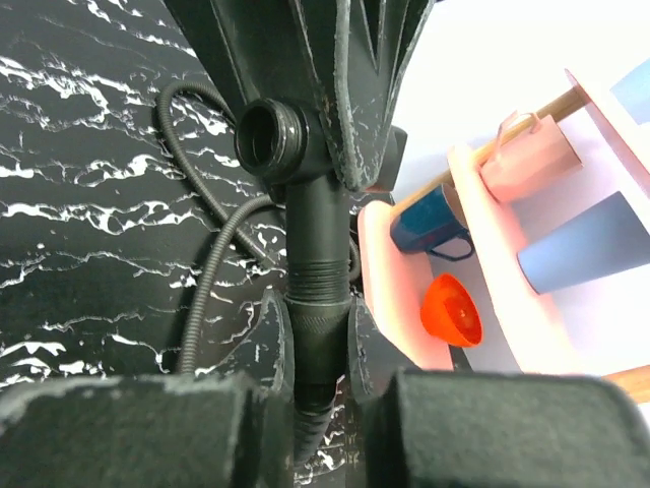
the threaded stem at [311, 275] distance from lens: 12 cm.
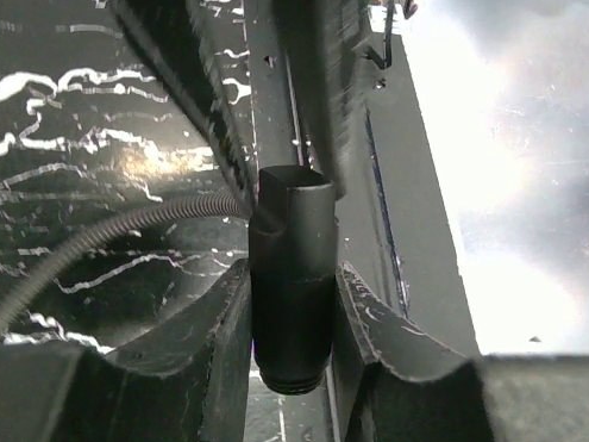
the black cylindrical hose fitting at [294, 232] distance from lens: 12 cm.
